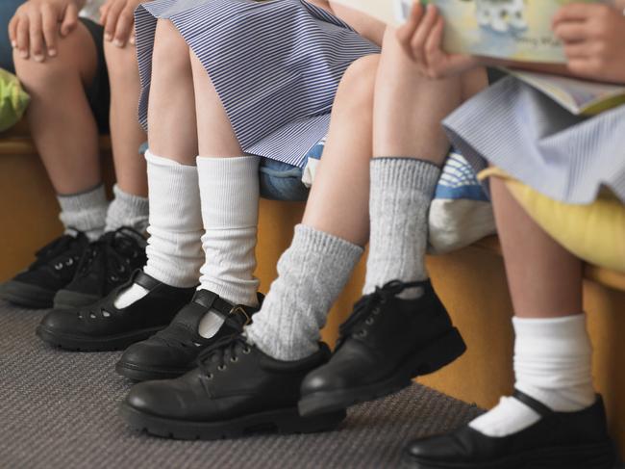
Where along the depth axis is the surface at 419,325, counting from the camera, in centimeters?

Approximately 136.9 centimeters.

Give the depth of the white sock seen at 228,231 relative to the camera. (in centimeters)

The depth is 160.7 centimeters.

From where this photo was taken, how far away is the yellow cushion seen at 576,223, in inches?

Its depth is about 48.9 inches.

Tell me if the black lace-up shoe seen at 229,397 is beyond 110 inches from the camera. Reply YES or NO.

NO

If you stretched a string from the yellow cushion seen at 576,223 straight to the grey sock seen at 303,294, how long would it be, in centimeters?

Just about 29.3 centimeters.

